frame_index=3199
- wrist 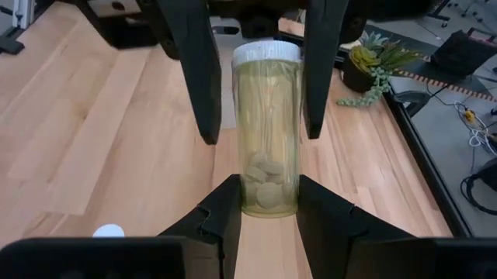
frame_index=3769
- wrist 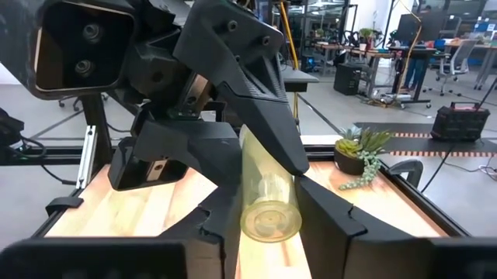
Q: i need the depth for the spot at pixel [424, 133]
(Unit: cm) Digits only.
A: 316.8
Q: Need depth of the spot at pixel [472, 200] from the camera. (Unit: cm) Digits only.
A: 196.6
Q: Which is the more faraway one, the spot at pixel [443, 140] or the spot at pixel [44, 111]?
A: spot at pixel [44, 111]
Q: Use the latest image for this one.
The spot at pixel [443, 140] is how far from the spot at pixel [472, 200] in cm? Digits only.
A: 121.7
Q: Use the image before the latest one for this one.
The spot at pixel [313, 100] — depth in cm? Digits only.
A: 9.1
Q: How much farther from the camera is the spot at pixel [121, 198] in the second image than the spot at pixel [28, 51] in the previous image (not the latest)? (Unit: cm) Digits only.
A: 13.7
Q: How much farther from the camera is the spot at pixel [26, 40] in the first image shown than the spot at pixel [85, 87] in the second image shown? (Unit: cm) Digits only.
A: 28.0
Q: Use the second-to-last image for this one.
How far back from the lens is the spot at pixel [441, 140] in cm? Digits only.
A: 205.8
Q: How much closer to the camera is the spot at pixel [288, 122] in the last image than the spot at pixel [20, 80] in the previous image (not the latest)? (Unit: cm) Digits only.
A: 24.3
